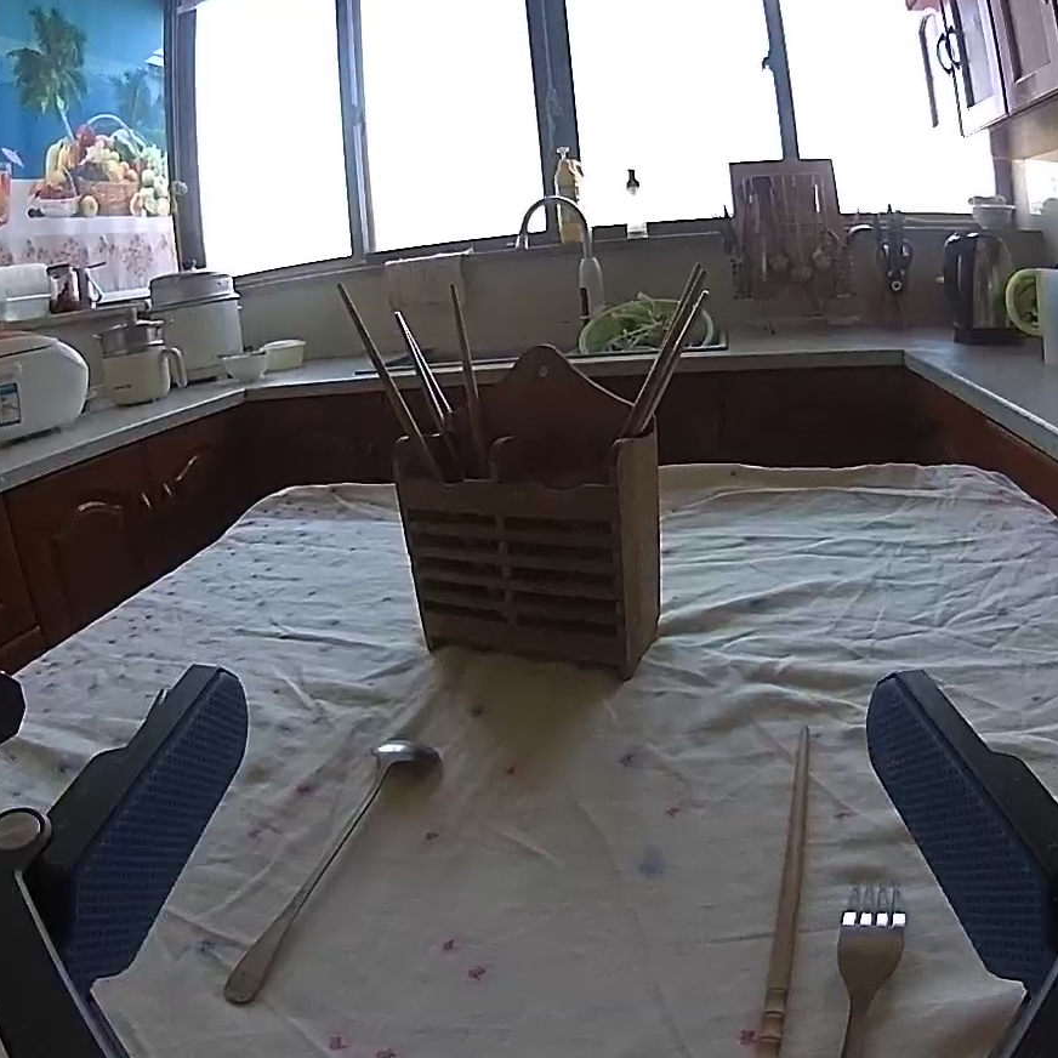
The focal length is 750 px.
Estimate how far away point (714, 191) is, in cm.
200.0
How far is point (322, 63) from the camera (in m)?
2.167
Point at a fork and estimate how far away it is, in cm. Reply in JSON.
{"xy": [857, 990], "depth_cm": 18.2}
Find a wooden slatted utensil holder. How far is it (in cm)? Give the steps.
Location: (534, 558)
Opposite edges: (524, 353), (529, 655)
Apparent size = sqrt((529 - 524)**2 + (655 - 353)**2) = 302 px
Physical size ~ 18.9 cm
Distance = focal length * physical size / apparent size = 750 * 18.9 / 302 = 46.9 cm
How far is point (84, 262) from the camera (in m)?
1.877
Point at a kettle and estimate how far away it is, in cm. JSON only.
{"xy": [976, 291], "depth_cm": 129.2}
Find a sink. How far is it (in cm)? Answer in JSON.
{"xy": [590, 277], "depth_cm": 182.6}
